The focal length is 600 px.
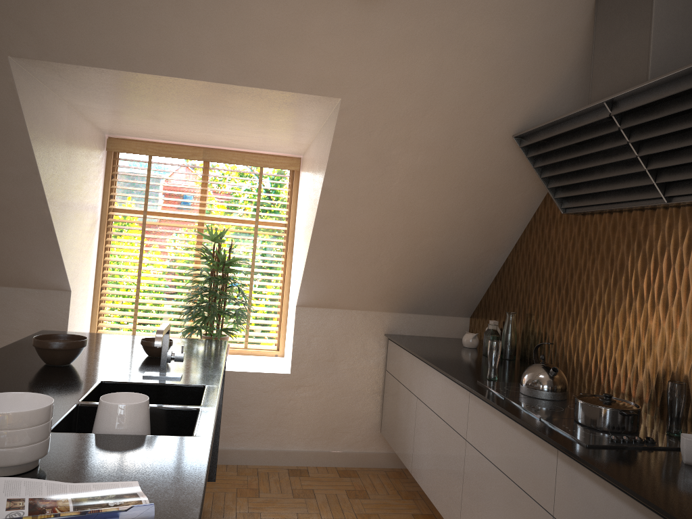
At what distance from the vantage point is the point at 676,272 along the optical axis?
231cm

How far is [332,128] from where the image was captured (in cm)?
301

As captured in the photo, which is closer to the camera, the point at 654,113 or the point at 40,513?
the point at 40,513

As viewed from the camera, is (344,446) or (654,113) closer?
(654,113)

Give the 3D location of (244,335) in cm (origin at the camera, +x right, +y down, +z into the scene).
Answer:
(-78, 77, 457)

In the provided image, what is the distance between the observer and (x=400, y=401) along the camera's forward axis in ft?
12.3

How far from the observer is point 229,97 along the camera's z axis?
2.97 metres

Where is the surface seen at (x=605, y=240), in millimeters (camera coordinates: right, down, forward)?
(1204, 29, 2781)

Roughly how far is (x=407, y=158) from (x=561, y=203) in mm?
812

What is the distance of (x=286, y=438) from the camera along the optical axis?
4.07 m

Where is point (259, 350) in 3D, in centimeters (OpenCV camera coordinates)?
(-67, 91, 467)

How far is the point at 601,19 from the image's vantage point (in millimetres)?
2425

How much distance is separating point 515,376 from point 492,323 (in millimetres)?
811

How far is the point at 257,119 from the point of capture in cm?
343

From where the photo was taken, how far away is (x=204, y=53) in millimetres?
2597

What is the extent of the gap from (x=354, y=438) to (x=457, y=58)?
2.69 metres

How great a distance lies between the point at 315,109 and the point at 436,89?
645mm

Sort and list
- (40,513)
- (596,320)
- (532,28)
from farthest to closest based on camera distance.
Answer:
(596,320) > (532,28) > (40,513)

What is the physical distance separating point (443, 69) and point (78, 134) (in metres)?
2.32

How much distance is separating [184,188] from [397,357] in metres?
2.10

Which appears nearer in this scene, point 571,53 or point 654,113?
point 654,113

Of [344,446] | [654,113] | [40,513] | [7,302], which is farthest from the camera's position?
[344,446]

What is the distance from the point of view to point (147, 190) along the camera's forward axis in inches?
176
